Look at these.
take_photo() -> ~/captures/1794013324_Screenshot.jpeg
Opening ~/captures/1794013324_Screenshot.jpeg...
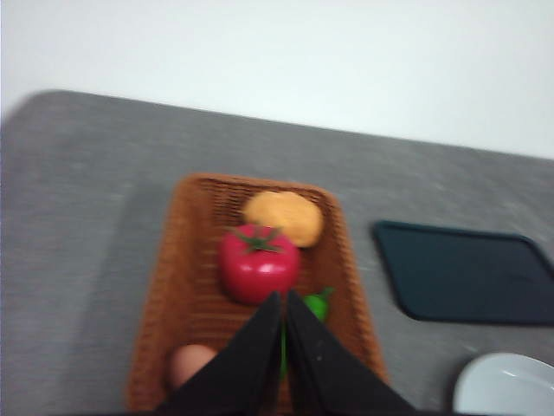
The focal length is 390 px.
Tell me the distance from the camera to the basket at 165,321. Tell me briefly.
13.0 inches or so.

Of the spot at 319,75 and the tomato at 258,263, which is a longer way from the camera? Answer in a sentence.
I'd go with the spot at 319,75.

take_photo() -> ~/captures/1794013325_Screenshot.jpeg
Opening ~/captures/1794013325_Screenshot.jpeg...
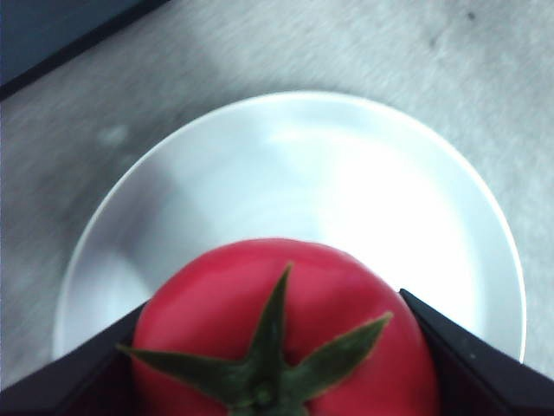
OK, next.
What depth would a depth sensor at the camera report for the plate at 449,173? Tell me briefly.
6.7 inches, roughly.

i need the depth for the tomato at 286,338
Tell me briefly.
Approximately 3.0 inches.

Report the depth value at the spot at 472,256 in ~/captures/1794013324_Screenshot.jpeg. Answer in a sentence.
It's 22.0 inches away.

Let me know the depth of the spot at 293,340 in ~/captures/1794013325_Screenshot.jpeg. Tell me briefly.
3.0 inches.

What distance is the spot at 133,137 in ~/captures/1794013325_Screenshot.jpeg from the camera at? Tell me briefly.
Roughly 6.5 inches from the viewpoint.

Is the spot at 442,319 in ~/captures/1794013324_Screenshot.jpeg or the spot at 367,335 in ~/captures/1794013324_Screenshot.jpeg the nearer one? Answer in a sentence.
The spot at 367,335 in ~/captures/1794013324_Screenshot.jpeg is in front.

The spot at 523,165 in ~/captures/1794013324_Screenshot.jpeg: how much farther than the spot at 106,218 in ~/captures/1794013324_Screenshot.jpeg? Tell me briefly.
Approximately 14.4 inches.

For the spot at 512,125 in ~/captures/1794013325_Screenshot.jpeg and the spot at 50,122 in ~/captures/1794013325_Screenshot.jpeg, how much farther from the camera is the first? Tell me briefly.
Roughly 1.1 inches farther from the camera.

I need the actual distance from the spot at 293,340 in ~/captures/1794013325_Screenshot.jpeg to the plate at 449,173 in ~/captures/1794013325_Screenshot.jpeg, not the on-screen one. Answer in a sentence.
I'd say 4.8 inches.

